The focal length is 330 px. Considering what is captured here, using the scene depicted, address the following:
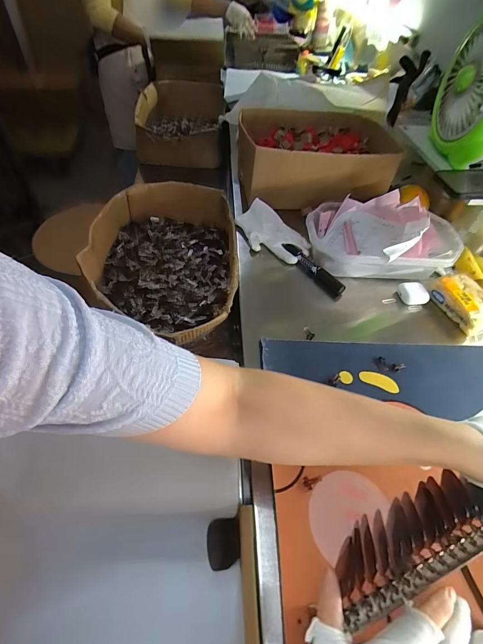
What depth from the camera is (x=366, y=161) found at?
681 millimetres

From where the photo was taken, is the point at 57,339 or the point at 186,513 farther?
the point at 186,513

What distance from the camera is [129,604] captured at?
375 mm

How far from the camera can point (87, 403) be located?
0.199 m

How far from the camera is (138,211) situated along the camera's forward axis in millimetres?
795

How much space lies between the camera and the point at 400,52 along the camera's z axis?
4.033 feet

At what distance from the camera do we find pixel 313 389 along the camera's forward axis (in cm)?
28.9

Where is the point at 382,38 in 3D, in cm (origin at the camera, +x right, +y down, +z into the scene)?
(65.7, -131.4, 154.7)

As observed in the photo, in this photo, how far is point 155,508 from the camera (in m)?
0.366

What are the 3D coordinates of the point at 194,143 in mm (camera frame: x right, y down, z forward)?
(-156, -589, 1102)

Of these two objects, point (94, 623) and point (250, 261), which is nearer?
point (94, 623)

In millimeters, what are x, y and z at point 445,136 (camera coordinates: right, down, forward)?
(414, -377, 678)

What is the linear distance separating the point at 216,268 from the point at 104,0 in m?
1.430

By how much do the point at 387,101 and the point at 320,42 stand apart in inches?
63.92

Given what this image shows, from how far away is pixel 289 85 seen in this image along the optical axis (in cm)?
105.0

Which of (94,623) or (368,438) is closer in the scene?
(368,438)

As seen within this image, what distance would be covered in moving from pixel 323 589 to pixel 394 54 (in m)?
1.703

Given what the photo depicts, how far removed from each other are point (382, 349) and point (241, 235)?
35.4cm

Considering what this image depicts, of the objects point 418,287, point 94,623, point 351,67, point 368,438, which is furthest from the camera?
point 351,67

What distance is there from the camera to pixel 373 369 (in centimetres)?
48.7

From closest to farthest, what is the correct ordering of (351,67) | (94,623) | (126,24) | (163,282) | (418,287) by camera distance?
(94,623), (418,287), (163,282), (126,24), (351,67)

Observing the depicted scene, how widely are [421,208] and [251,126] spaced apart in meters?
0.459

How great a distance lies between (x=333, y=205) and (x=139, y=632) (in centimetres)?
69.1
